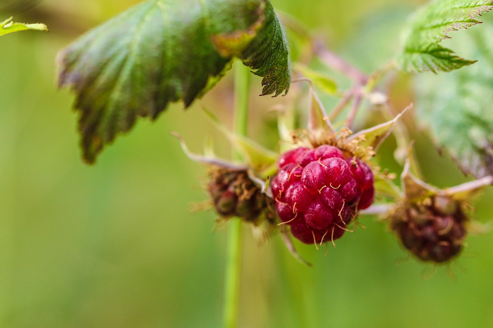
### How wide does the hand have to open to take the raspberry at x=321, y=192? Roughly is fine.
The physical width of the raspberry at x=321, y=192 comes out to 14 millimetres.

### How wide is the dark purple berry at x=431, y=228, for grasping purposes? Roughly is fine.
The real width of the dark purple berry at x=431, y=228 is roughly 11 millimetres.

